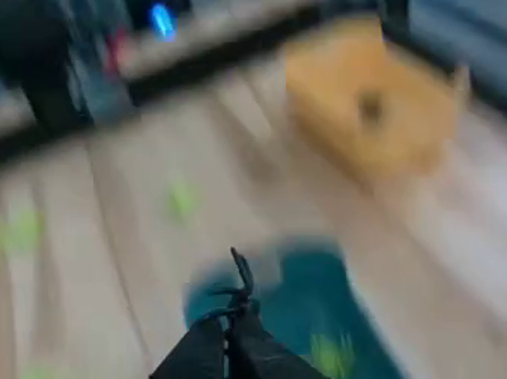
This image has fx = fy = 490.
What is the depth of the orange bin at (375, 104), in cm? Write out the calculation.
Real size: about 16.7 cm
Edges: (283, 49), (446, 140)
Size in pixels = sqrt((446 - 283)^2 + (140 - 49)^2) = 187 px
Distance = focal length * real size / size in pixels = 490 * 16.7 / 187 = 43.8 cm
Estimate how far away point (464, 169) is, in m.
0.38
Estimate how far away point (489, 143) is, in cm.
39.3
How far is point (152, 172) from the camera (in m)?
0.49
